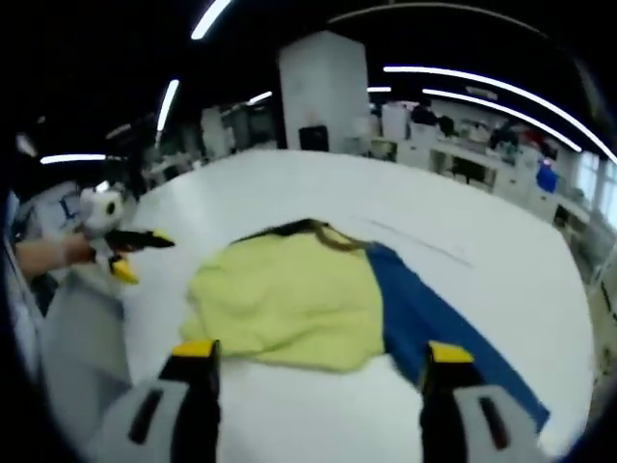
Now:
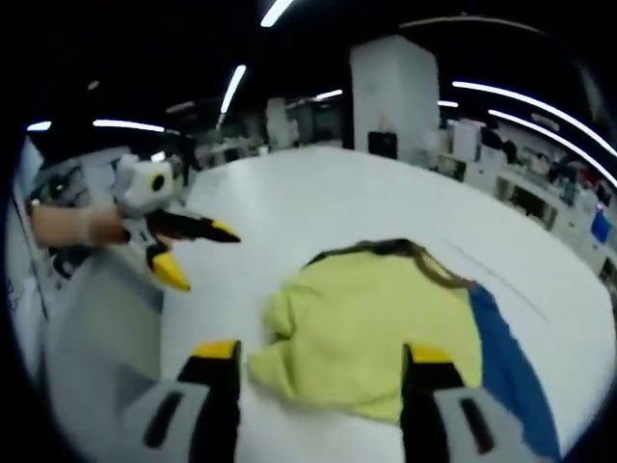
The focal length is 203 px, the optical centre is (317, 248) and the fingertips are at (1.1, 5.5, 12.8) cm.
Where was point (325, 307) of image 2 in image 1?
[233, 282]
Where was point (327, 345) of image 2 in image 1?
[236, 310]
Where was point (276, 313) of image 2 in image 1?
[193, 292]
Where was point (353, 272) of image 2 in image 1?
[257, 252]
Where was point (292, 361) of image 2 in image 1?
[207, 325]
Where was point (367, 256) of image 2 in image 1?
[271, 237]
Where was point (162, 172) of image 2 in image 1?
[112, 199]
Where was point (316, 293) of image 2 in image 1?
[223, 272]
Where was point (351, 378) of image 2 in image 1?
[257, 332]
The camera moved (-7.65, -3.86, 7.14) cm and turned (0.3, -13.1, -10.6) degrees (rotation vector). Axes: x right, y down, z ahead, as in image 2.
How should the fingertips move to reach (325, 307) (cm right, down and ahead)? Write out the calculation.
In image 1: (233, 282)
Lens distortion: too large to triangulate
Estimated depth ≈ 21.7 cm
Right of the camera ≈ 0.9 cm
Down from the camera ≈ 6.5 cm
From the fingertips = (right, down, depth) - fingertips = (0.9, 6.5, 21.7) - (1.1, 5.5, 12.8) = (-0.2, 1.0, 8.9) cm
Would the fingertips close on that exact spot? no
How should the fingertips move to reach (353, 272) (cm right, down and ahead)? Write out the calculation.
In image 1: (257, 252)
Lens distortion: small
Corrected for the turn = (257, 252) rotated by (-0.3, 13.1, 10.6) degrees = (305, 246)
Disparity in x = 305 - 353 = -48 px
Pixels from centre = 305 - 317 = -12 px
Depth = (focal length · move right - pixels from centre · move ahead) / disparity = (203 · (-7.65) - (-12) · 7.14) / (-48) = (-1552.95 - (-85.68)) / (-48) = -1467.27 / (-48) = 30.6 cm
Right of the camera = (x - centre x) · depth / focal length = (353 - 317) · 30.6 / 203 = 5.4 cm
Down from the camera = (y - centre y) · depth / focal length = (272 - 248) · 30.6 / 203 = 3.6 cm
From the fingertips = (right, down, depth) - fingertips = (5.4, 3.6, 30.6) - (1.1, 5.5, 12.8) = (4.3, -1.9, 17.8) cm
Would the fingertips close on that exact spot? no
